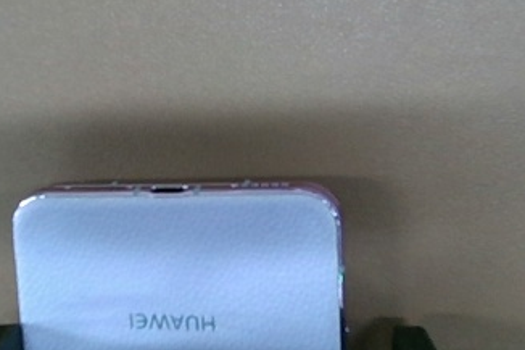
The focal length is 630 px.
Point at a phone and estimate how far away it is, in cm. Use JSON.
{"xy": [181, 305], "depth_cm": 13.2}
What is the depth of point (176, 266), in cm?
13.1
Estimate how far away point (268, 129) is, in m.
0.143
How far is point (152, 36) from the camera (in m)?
0.143
